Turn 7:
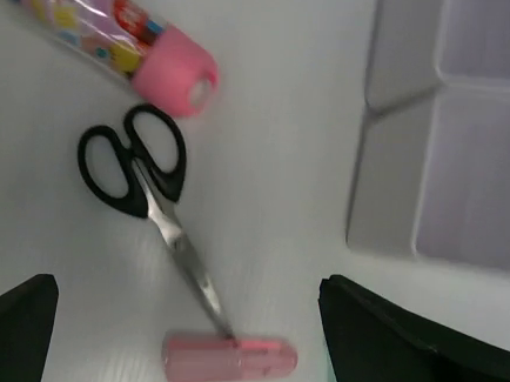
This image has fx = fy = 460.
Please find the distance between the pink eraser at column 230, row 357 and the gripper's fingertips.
Roughly 14.8 cm.
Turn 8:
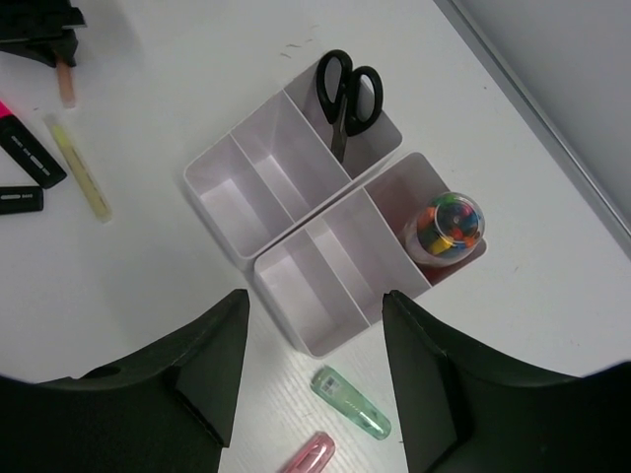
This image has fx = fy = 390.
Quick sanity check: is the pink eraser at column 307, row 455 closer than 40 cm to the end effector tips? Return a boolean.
True
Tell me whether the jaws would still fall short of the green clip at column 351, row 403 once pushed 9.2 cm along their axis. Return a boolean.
False
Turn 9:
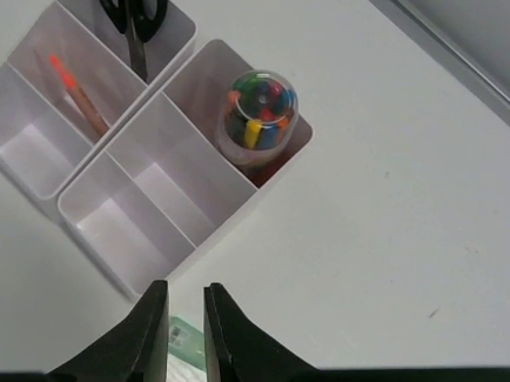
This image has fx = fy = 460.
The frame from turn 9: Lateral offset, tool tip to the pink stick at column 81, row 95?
Left by 8.2 cm.
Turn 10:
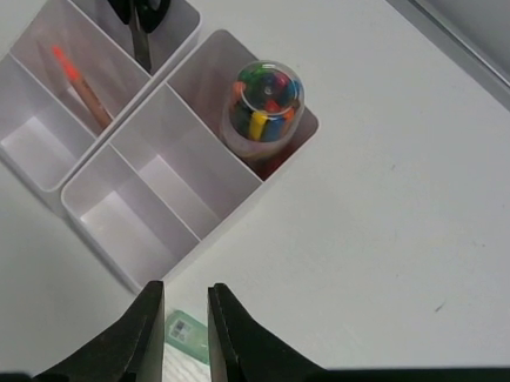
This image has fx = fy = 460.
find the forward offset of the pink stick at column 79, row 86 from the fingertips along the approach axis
Roughly 22.8 cm.
